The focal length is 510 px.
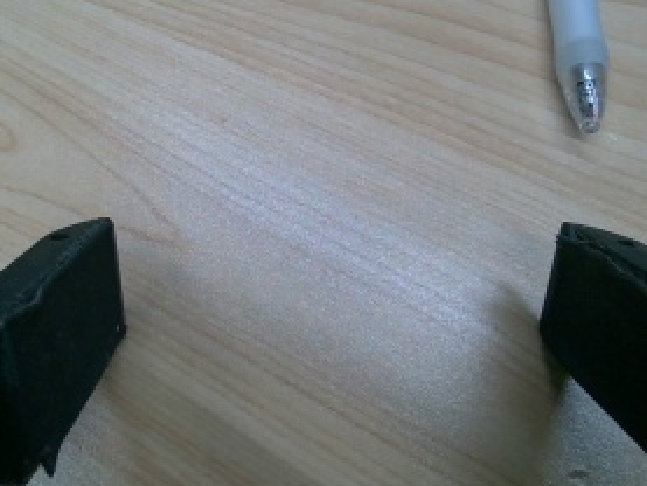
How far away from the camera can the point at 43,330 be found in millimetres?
63

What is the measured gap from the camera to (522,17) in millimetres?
142

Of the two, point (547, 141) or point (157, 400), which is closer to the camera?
point (157, 400)

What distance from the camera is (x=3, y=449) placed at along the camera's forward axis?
5.8 cm

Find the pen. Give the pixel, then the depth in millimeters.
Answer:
[580, 50], 124 millimeters

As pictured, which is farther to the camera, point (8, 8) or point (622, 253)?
point (8, 8)

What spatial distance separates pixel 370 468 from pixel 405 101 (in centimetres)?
8.4

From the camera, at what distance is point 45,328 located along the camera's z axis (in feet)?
0.207

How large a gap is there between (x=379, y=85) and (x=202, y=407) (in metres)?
0.087

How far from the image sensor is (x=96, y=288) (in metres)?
0.077

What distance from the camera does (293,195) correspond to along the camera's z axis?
11.3 cm

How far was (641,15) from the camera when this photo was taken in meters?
0.145

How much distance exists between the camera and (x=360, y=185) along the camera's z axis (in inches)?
4.53

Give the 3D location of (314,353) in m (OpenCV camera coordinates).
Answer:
(-0.002, 0.021, 0.098)

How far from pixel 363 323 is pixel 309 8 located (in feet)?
0.295

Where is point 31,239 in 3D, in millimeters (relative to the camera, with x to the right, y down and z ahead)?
(-62, -1, 104)

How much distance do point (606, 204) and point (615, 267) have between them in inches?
1.86
